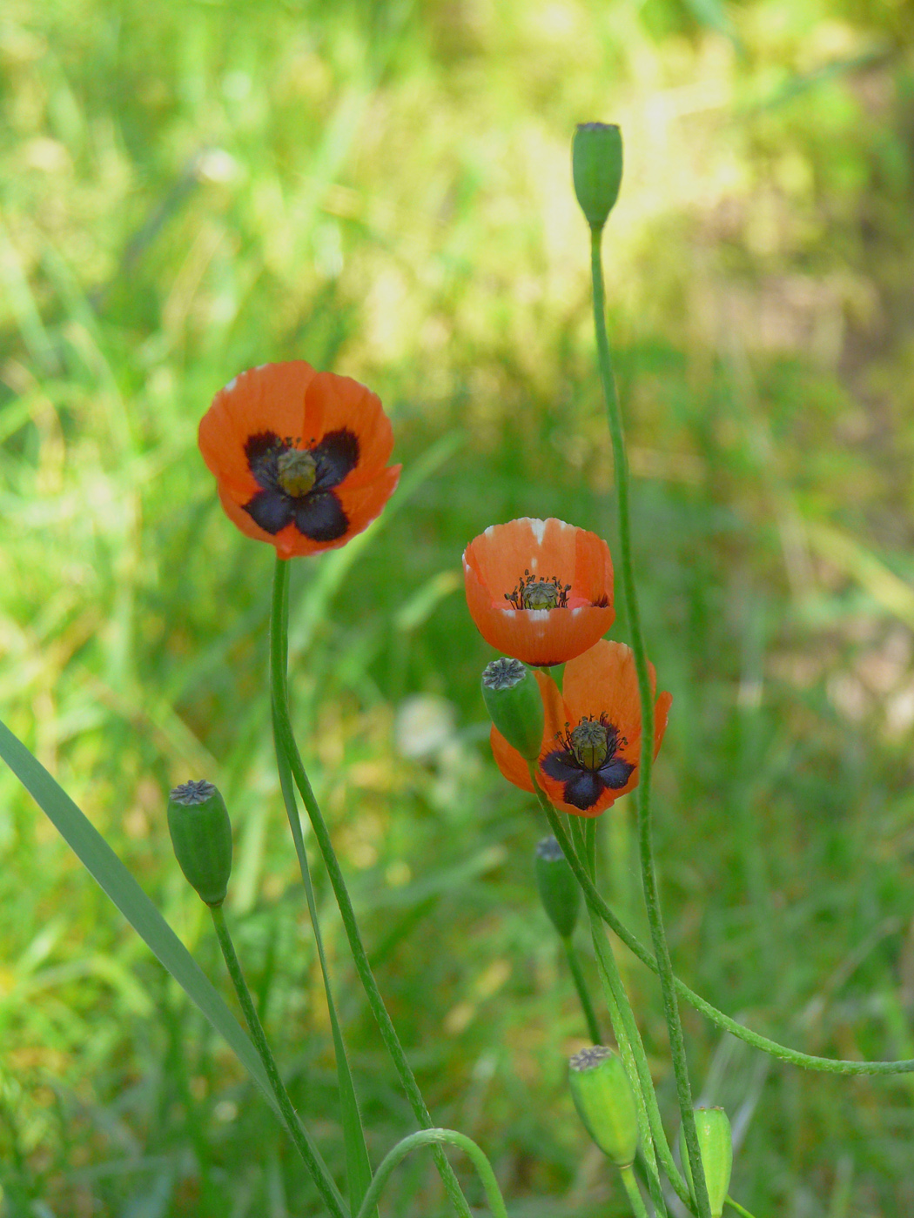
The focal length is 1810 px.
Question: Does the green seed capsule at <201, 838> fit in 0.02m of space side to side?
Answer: yes

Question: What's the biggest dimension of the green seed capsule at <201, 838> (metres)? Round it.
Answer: 0.02m

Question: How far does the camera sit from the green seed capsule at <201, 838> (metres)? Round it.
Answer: 0.26m

